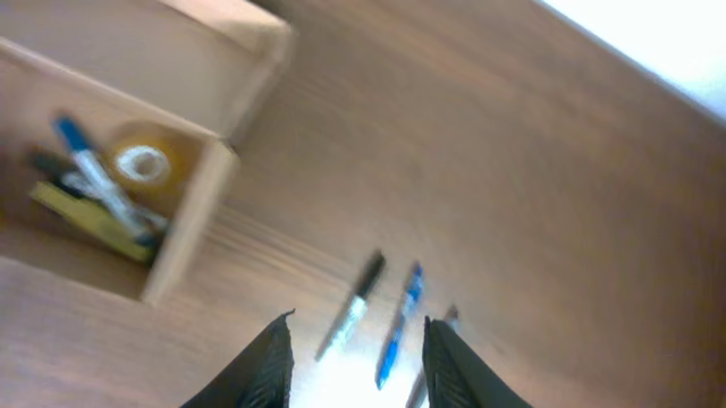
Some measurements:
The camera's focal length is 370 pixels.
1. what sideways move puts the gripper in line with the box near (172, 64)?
156 mm left.
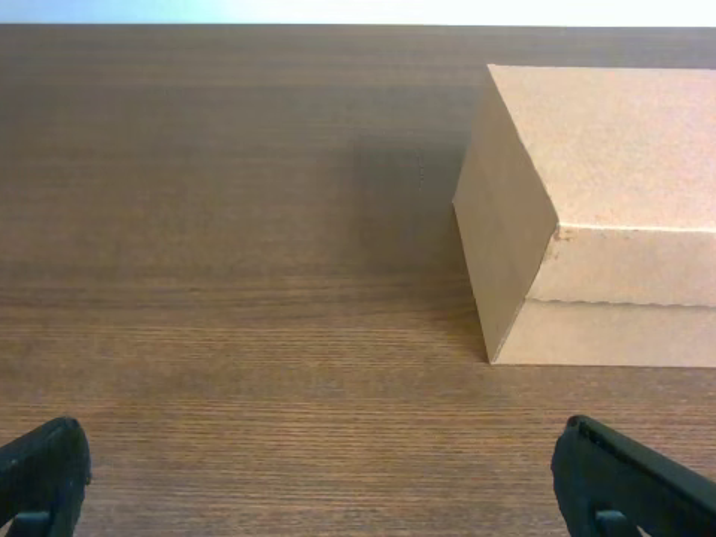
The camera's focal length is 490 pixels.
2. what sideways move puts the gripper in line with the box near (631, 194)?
120 mm right.
